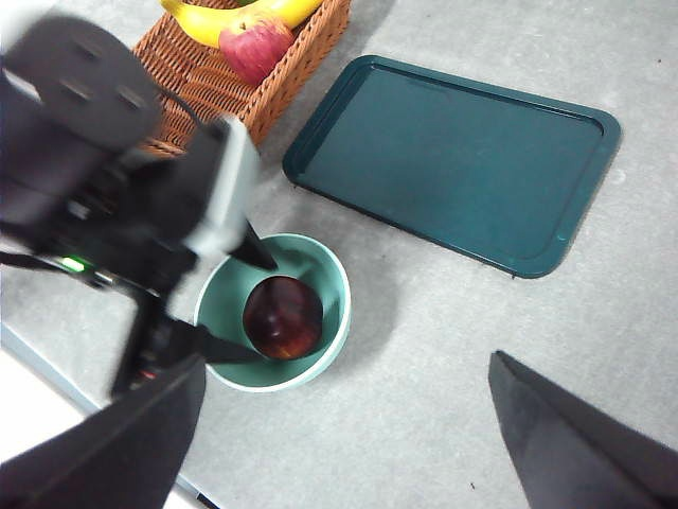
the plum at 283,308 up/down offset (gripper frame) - 0.088 m down
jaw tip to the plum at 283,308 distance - 0.224 m
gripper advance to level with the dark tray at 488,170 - 0.299 m
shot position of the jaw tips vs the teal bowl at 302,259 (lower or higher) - lower
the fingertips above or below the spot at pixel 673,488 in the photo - above
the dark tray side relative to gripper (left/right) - right
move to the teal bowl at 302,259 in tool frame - 0.037 m left, 0.072 m down, 0.252 m forward
